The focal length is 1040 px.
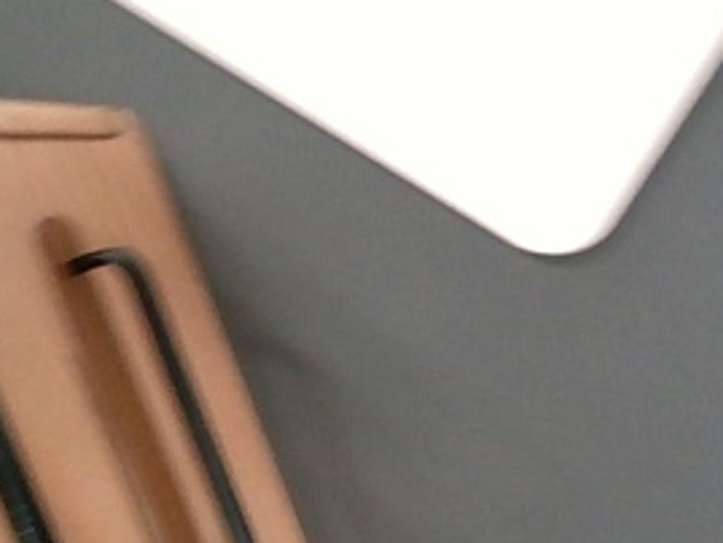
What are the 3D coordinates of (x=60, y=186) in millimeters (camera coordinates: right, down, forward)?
(-141, -39, 496)

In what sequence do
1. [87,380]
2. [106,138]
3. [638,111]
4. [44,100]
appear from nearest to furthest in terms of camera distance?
[87,380]
[638,111]
[106,138]
[44,100]

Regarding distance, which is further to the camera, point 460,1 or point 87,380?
point 460,1

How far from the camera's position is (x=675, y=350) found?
1.733 ft

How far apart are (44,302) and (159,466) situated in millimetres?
92

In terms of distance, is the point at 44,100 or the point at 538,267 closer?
the point at 538,267

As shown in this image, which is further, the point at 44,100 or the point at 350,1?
the point at 44,100

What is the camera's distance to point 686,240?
1.707 feet

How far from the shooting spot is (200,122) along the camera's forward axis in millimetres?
583

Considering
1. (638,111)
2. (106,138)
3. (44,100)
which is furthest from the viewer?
(44,100)

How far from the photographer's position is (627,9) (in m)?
0.512

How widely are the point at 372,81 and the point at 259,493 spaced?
0.230 m

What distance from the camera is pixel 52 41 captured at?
0.600 meters

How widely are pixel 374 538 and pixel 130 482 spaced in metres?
0.186

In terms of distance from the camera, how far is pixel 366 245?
566 mm

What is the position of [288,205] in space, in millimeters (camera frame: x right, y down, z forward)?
(-39, -35, 575)

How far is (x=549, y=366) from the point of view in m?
0.547

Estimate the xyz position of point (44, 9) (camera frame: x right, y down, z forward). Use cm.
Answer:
(-17.8, -14.7, 59.8)

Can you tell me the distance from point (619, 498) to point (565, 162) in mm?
182

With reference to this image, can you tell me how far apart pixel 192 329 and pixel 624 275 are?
0.231m

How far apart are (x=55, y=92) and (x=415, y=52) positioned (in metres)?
0.211

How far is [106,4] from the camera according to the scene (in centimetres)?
58.8

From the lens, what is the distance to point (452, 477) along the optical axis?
56.9 cm
